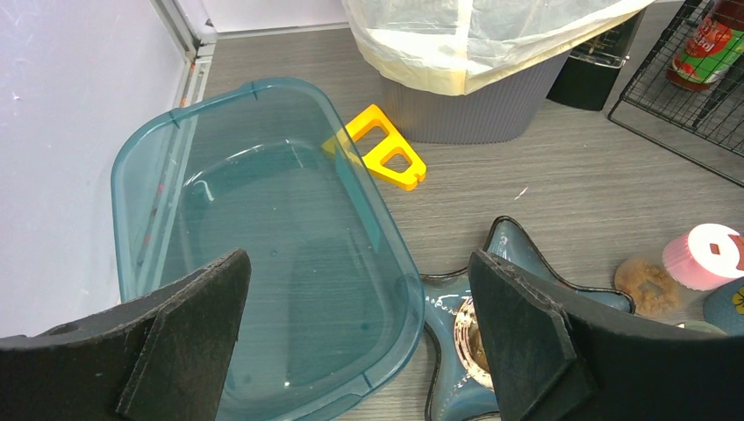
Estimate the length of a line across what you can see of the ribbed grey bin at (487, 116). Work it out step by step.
Physical size ≈ 18.6 cm
Edges: (389, 116), (546, 95)
Apparent size = √((546 − 389)² + (116 − 95)²) = 158 px
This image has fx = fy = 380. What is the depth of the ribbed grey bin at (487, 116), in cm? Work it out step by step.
Depth = focal length × physical size / apparent size = 380 × 18.6 / 158 = 44.7 cm
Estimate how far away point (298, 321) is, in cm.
40.1
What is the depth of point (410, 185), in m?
0.45
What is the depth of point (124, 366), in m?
0.07
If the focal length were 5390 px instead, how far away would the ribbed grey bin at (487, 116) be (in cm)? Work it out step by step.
Depth = focal length × physical size / apparent size = 5390 × 18.6 / 158 = 634.5 cm
